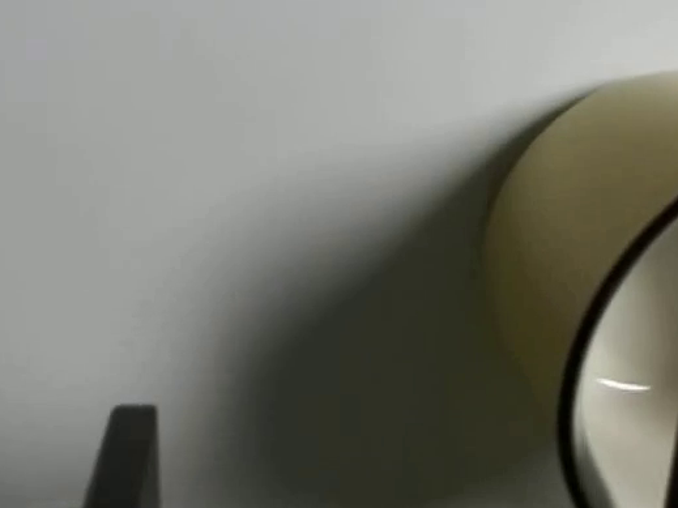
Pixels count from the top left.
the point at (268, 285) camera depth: 250 millimeters
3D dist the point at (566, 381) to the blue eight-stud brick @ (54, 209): Not in this picture
